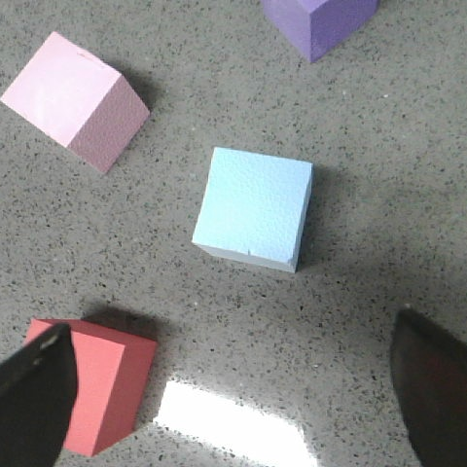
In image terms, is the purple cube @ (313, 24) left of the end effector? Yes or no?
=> No.
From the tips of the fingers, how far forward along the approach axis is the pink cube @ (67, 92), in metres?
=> ~0.22 metres.
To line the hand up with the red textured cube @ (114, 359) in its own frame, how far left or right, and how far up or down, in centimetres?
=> Left 7 centimetres; down 10 centimetres.
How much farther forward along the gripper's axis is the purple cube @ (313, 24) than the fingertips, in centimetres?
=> ~24 centimetres.
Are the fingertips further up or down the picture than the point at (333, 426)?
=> Up.
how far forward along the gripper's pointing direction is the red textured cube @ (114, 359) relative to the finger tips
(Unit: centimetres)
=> ~13 centimetres.
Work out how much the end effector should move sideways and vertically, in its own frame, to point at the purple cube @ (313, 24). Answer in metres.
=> Right 0.05 metres; up 0.08 metres.
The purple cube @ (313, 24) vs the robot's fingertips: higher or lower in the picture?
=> Higher.
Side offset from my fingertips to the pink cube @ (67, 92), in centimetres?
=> Left 11 centimetres.
